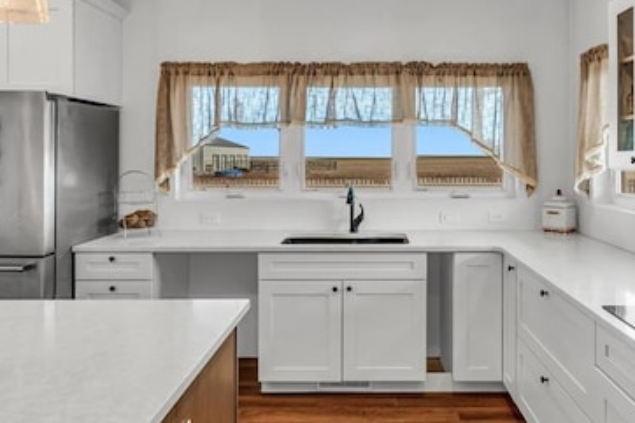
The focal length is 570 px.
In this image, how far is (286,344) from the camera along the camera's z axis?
3.33 m

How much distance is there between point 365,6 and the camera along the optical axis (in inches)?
144

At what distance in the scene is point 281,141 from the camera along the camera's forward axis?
3.89 metres

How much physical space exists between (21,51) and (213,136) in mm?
1168

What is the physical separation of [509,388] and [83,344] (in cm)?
235

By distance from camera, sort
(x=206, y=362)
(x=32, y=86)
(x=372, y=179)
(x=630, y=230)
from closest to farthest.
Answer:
1. (x=206, y=362)
2. (x=630, y=230)
3. (x=32, y=86)
4. (x=372, y=179)

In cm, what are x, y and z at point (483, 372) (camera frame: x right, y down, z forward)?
(95, 91, 322)

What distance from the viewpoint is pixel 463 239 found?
339 centimetres

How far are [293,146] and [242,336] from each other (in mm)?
1308

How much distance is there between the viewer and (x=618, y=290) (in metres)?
2.01

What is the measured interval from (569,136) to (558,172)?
10.1 inches

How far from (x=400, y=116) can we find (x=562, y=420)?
6.81 feet

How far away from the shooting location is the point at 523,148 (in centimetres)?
358

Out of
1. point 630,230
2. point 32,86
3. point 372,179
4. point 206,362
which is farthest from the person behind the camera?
point 372,179

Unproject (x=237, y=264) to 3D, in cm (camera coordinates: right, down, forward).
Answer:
(-52, 34, 391)

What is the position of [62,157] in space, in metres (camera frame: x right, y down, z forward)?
(-1.39, -0.31, 3.26)

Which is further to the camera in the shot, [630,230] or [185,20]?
[185,20]

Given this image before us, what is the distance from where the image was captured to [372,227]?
383 cm

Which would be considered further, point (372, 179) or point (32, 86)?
point (372, 179)

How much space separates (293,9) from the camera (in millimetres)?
3714

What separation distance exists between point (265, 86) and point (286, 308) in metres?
1.45

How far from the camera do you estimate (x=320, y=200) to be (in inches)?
152
